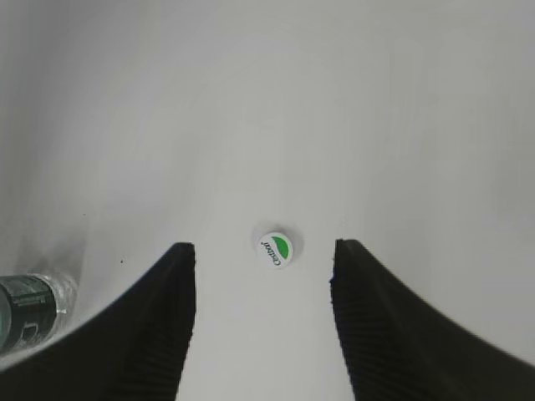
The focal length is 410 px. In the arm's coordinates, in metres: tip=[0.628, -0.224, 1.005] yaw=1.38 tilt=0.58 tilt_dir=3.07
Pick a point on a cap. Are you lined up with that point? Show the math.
Cap: pixel (275, 247)
Going straight down, the gripper lands at: (281, 254)
Error right in the picture ≈ -0.005 m
Error up in the picture ≈ 0.005 m
Picture right, in the arm's axes = (cos(yaw), sin(yaw)) = (cos(1.38), sin(1.38)) = (0.190, 0.982)
Picture up, in the arm's axes = (-sin(yaw), cos(yaw)) = (-0.982, 0.190)
Move = error right × picture right + error up × picture up = -0.005 × (0.190, 0.982) + 0.005 × (-0.982, 0.190) = (-0.006, -0.004) m
Goal = tip + move = (0.628, -0.224) + (-0.006, -0.004) = (0.622, -0.228) m
Length of the move = √((-0.006)² + (-0.004)²) = 0.007 m
Lined up (within 0.02 m)? 0.007 < 0.02, so yes
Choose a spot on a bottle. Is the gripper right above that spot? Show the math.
Bottle: pixel (29, 310)
Going straight down, the gripper lands at: (281, 254)
Error right in the picture ≈ -0.178 m
Error up in the picture ≈ -0.036 m
Picture right, in the arm's axes = (cos(yaw), sin(yaw)) = (cos(1.38), sin(1.38)) = (0.190, 0.982)
Picture up, in the arm's axes = (-sin(yaw), cos(yaw)) = (-0.982, 0.190)
Move = error right × picture right + error up × picture up = -0.178 × (0.190, 0.982) + (-0.036) × (-0.982, 0.190) = (0.002, -0.182) m
Goal = tip + move = (0.628, -0.224) + (0.002, -0.182) = (0.630, -0.406) m
Length of the move = √(0.002² + (-0.182)²) = 0.182 m
Lined up (within 0.02 m)? 0.182 ≥ 0.02, so no
